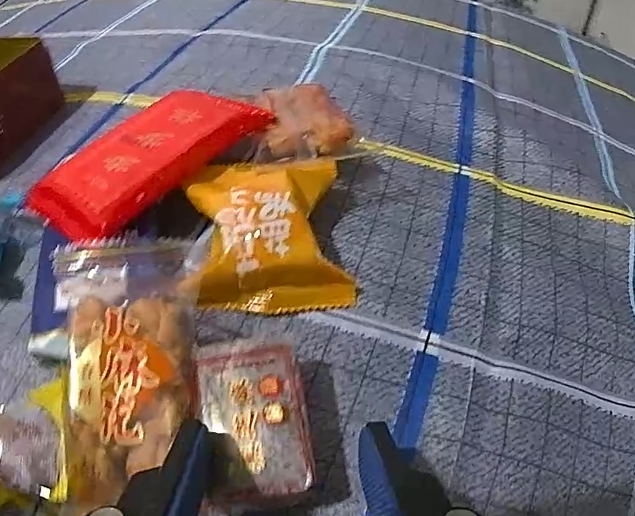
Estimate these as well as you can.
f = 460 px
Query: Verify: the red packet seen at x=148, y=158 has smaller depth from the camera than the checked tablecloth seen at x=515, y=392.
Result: No.
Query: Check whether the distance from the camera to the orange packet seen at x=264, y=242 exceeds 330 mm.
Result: No.
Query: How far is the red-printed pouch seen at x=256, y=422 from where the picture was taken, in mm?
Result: 123 mm.
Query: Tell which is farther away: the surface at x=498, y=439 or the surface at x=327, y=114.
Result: The surface at x=327, y=114.
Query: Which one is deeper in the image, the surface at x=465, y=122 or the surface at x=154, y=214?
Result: The surface at x=465, y=122.
